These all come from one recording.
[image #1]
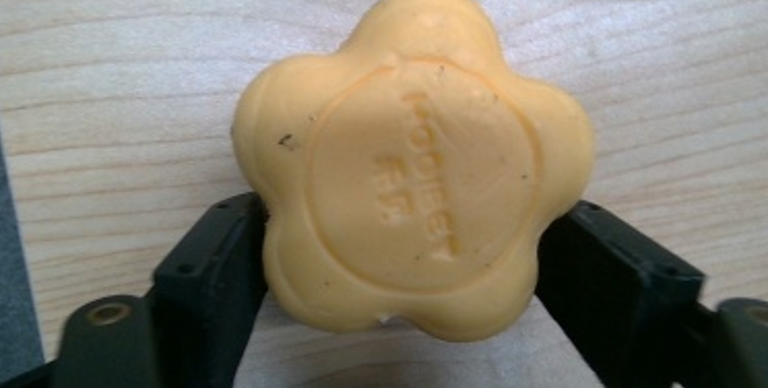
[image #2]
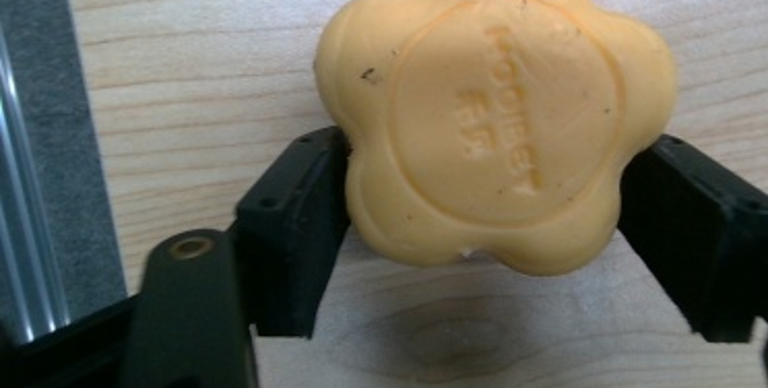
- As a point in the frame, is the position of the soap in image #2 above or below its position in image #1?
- Above.
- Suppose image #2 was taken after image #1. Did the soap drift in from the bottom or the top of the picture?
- The bottom.
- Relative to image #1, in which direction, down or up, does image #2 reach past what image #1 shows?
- Down.
